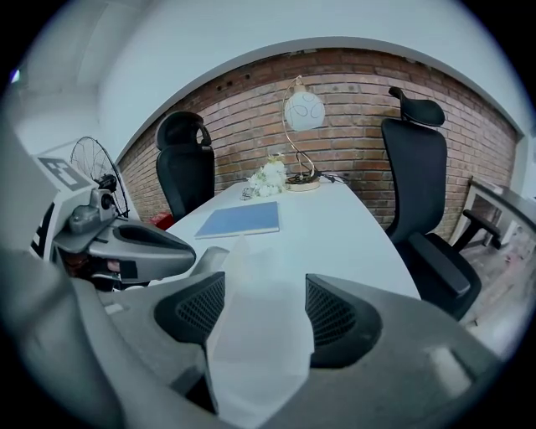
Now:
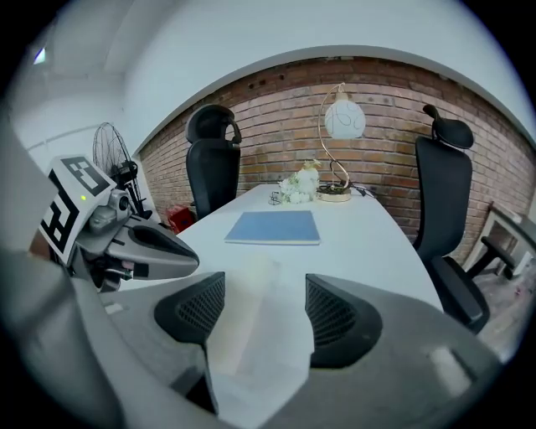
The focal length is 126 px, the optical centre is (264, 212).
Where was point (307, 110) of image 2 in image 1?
[274, 106]
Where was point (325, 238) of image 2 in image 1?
[287, 225]
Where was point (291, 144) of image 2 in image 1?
[261, 141]
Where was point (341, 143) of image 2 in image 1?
[309, 135]
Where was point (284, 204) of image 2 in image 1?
[254, 198]
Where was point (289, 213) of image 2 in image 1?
[256, 206]
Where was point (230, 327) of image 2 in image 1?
hidden
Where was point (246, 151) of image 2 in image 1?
[220, 152]
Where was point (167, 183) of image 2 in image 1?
[148, 192]
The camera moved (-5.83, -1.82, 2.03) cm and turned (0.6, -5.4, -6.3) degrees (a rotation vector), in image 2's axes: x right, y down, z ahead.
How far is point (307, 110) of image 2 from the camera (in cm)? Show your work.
Same point in image 1: (274, 106)
Lens distortion: too large to triangulate
Depth by eye ≈ 53.8 cm
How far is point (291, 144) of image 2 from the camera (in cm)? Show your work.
Same point in image 1: (261, 141)
Lens distortion: too large to triangulate
Depth by eye ≈ 65.4 cm
